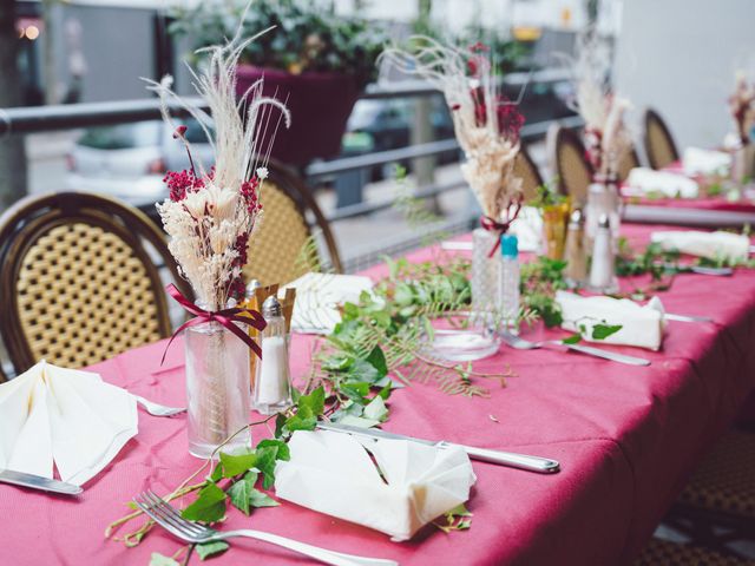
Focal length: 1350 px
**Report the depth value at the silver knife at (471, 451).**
1.25m

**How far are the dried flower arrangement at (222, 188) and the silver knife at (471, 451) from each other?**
0.33m

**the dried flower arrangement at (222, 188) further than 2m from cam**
No

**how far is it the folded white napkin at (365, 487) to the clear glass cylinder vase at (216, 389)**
0.21m

